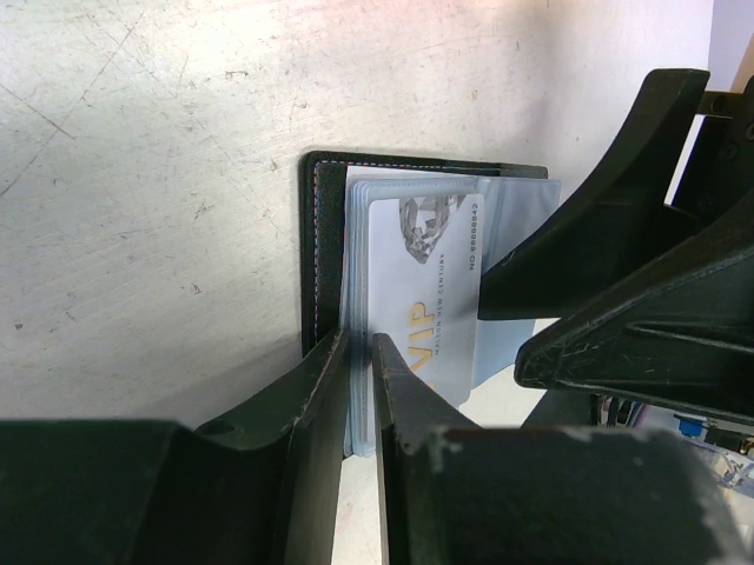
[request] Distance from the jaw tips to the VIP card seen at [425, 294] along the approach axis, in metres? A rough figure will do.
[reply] 0.02 m in the pointing direction.
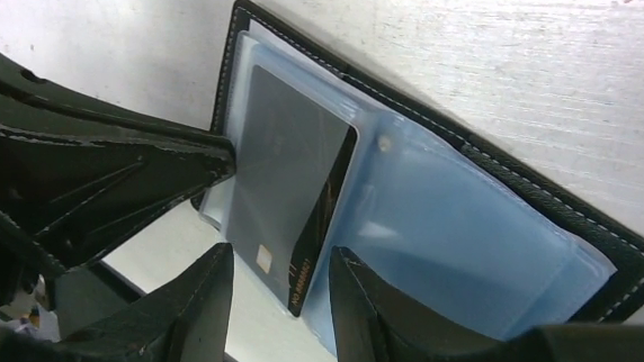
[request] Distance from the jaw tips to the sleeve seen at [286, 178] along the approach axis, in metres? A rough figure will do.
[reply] 0.03 m in the pointing direction.
